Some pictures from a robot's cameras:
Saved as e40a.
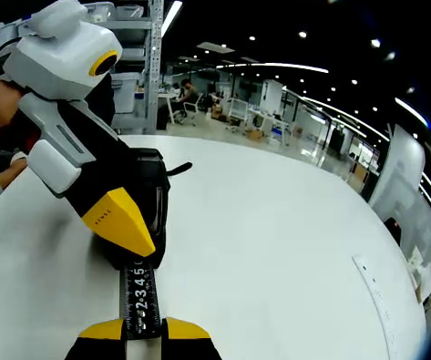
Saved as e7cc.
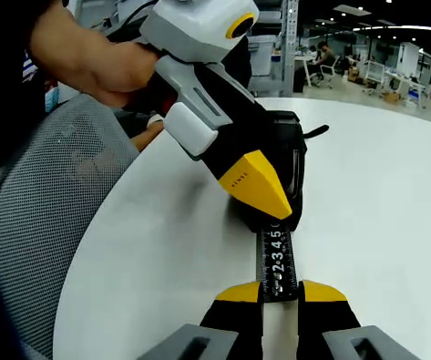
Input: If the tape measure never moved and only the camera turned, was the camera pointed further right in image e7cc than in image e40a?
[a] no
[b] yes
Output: a
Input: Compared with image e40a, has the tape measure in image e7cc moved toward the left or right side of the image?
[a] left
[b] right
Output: b
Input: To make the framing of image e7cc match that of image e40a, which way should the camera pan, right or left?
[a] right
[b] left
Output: a
